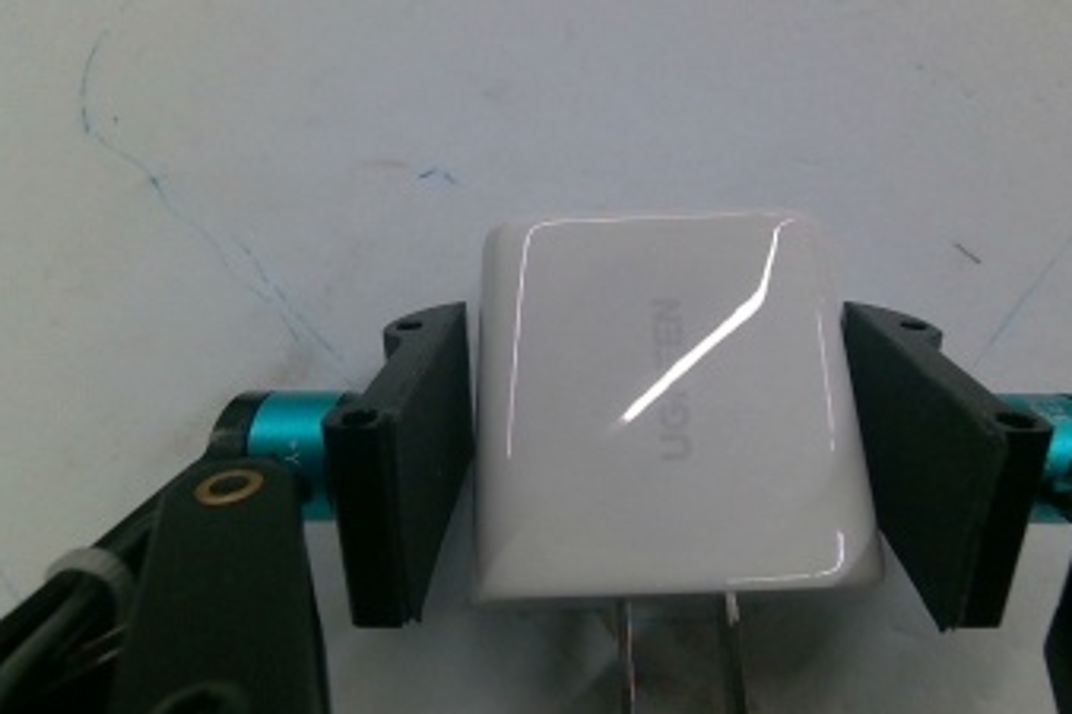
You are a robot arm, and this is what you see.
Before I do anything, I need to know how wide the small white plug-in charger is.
4.3 cm.
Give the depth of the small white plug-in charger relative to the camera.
7.5 cm.
